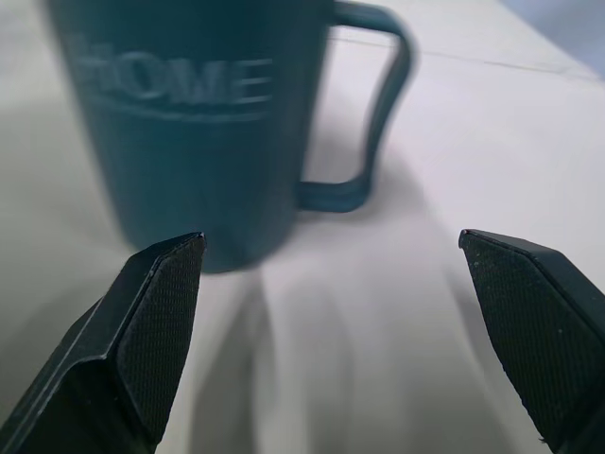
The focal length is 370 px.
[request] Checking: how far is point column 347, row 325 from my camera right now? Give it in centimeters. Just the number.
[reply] 12.9
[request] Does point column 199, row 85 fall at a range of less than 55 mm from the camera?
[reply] no
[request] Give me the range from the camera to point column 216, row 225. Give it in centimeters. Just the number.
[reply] 11.4
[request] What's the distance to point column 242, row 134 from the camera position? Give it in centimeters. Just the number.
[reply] 9.2
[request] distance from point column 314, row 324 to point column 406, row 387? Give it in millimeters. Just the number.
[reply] 35
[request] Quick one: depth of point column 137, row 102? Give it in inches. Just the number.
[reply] 3.2
